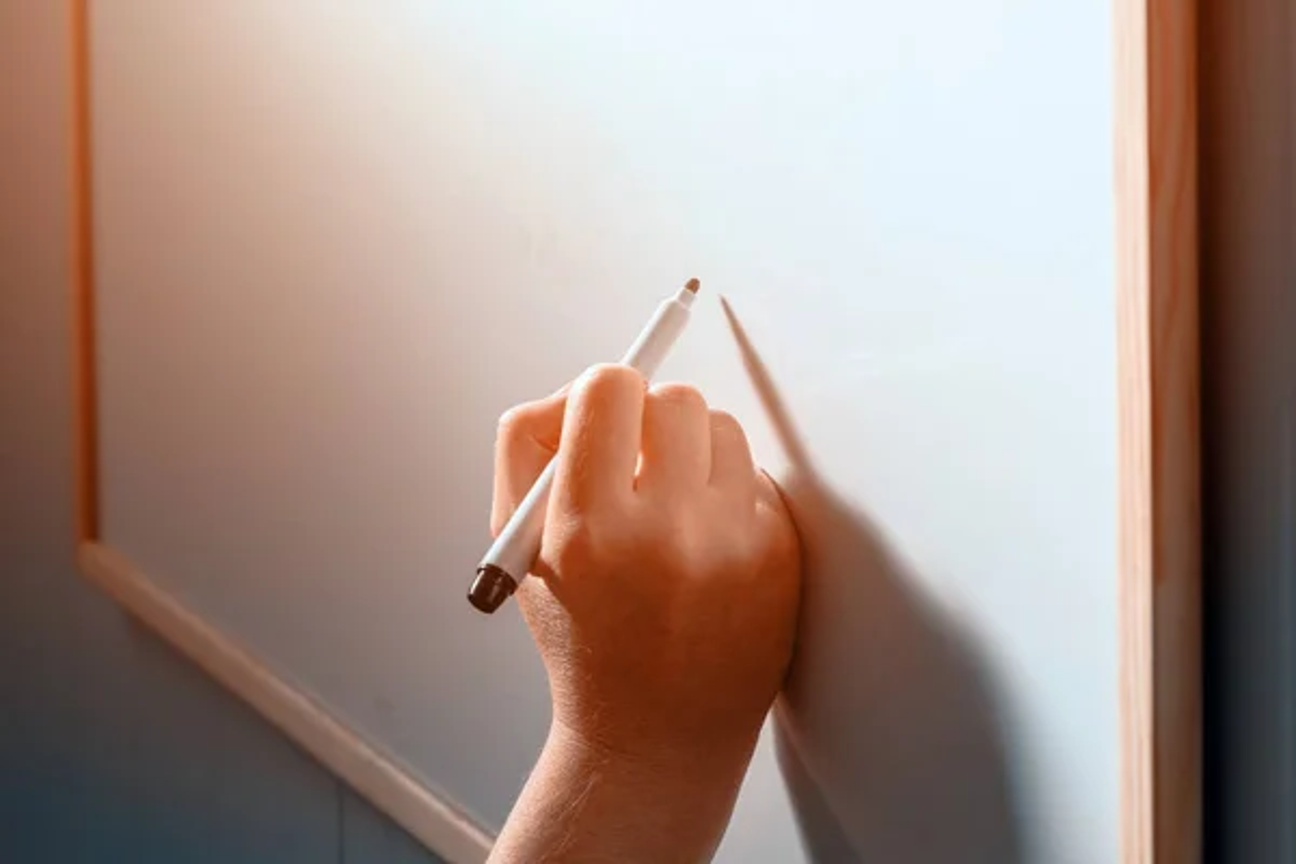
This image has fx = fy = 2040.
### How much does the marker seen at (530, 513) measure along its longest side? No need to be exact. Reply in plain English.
Estimated 12 cm.

